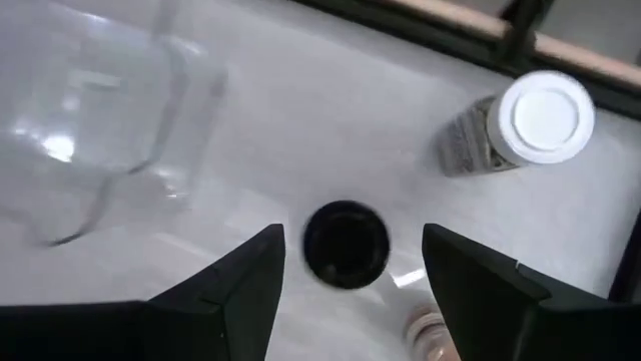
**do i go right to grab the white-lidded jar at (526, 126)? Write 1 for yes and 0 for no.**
1

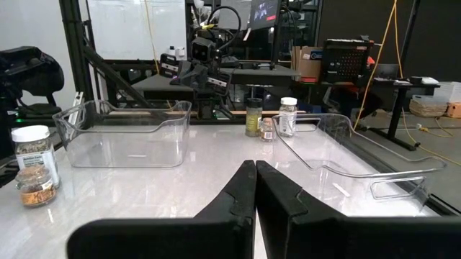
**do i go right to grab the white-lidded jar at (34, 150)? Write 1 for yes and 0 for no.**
0

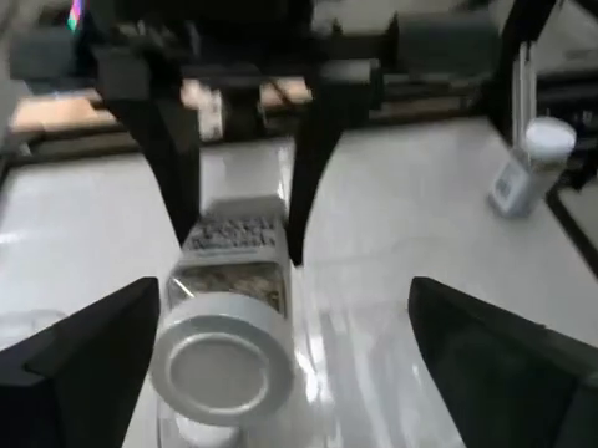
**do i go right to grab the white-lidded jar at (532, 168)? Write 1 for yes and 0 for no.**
1

